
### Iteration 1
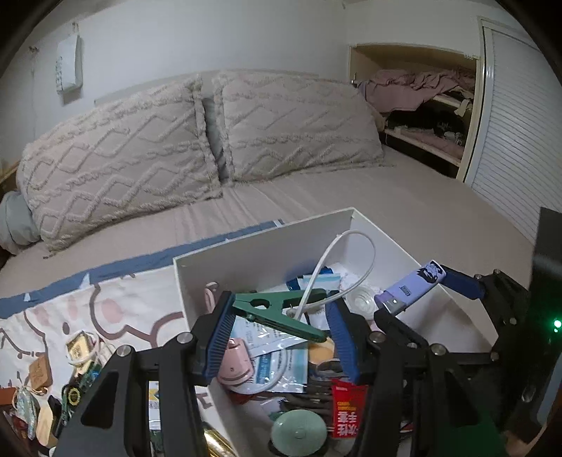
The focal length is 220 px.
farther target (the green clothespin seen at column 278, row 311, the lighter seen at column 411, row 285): the lighter
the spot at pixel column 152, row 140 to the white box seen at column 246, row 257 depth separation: 19.2 centimeters
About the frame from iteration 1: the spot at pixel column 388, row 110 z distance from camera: 85.4 centimeters

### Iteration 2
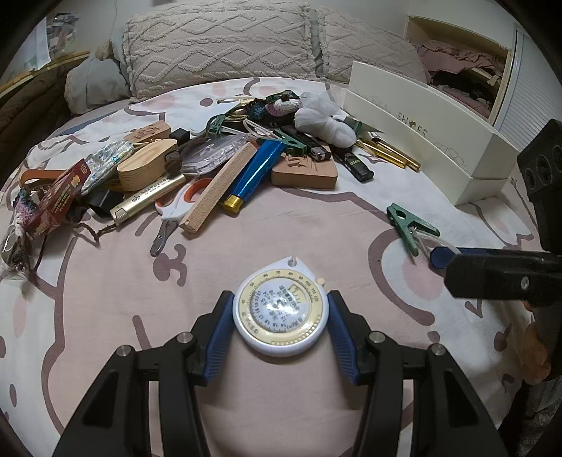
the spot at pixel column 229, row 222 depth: 16.2 centimeters
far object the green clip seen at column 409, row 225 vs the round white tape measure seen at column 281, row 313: the green clip
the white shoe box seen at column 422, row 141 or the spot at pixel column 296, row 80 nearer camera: the white shoe box seen at column 422, row 141
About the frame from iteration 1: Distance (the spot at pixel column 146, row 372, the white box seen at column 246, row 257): 21.6 centimeters
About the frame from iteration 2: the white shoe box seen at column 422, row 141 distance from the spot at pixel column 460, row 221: 12.5 centimeters
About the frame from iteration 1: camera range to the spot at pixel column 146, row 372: 6.0 centimeters
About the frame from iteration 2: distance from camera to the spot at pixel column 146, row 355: 6.6 centimeters
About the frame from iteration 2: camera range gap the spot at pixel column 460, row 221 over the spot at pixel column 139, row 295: 6.8 centimeters
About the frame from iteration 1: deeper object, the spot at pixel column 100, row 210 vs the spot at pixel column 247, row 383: the spot at pixel column 100, row 210
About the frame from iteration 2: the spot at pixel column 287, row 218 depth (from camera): 16.6 centimeters
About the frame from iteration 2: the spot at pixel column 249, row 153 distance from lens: 18.0 centimeters
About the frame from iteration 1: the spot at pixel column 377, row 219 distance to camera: 50.0 centimeters
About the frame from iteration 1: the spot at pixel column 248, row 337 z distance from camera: 22.9 centimeters
